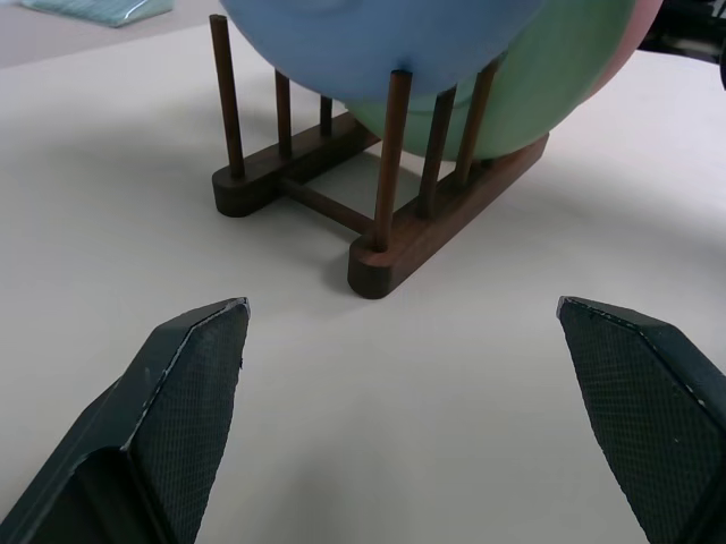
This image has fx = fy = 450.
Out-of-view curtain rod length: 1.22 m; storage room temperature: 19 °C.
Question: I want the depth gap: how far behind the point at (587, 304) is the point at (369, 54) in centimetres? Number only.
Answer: 6.9

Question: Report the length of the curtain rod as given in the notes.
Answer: 1.22 m

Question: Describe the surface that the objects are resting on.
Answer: a smooth, plain white tabletop

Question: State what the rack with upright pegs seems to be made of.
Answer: It seems to be made of dark brown wood.

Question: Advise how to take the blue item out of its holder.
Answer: grip its rim and lift it straight up

